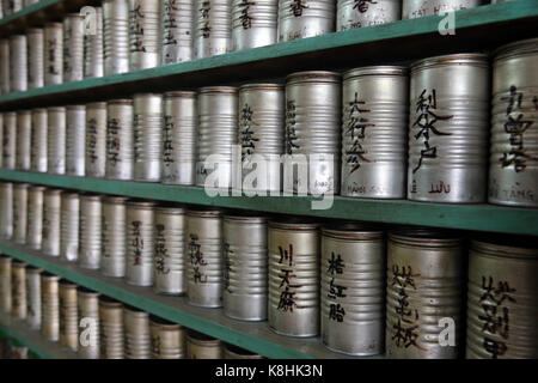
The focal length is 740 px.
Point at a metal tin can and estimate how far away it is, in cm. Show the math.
Position in the image: (448, 129)
Edge pixels: (445, 201), (452, 55)
Size in the image = sqrt((452 - 445)**2 + (201 - 55)**2) = 146 px
Real size ~ 17.3 cm
Depth = focal length * real size / size in the image = 740 * 17.3 / 146 = 87.7 cm
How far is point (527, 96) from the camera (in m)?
0.815
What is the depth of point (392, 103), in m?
0.931
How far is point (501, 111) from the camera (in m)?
0.844
